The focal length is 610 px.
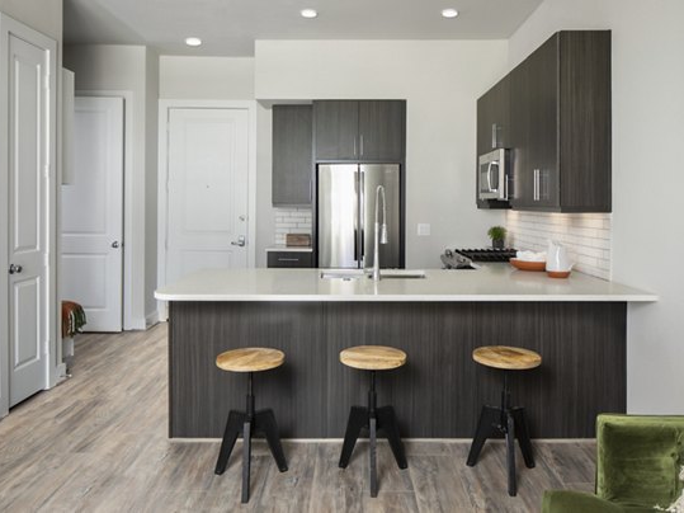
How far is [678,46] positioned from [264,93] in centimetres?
389

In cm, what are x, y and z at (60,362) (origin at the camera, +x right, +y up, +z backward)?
(-211, -80, -464)

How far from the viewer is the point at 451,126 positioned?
19.2ft

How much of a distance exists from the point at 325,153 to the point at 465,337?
9.20 feet

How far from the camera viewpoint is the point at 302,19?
5.23 metres

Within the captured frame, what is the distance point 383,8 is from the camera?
4.90m

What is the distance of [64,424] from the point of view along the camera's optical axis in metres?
3.72

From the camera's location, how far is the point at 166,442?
3.42 m

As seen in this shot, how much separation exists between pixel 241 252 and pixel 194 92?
1819mm

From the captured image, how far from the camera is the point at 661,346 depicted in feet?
9.79

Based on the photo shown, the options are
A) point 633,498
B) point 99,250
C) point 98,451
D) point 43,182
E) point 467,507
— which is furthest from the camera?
point 99,250

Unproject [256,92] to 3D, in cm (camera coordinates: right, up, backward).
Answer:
(-81, 157, -588)

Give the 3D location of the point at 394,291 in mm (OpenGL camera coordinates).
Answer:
(275, -184, -3226)

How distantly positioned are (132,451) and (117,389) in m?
1.27

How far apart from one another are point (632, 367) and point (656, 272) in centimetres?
58

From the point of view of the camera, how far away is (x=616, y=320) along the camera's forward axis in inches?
133

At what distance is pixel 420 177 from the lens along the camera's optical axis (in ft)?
19.2

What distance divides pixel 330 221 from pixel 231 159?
5.78 feet

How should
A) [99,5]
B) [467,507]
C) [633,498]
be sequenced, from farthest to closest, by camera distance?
[99,5] → [467,507] → [633,498]

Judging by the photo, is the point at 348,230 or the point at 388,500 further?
the point at 348,230

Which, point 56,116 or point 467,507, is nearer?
point 467,507

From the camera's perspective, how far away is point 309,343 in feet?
11.2

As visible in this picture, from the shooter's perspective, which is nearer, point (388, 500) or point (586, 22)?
point (388, 500)
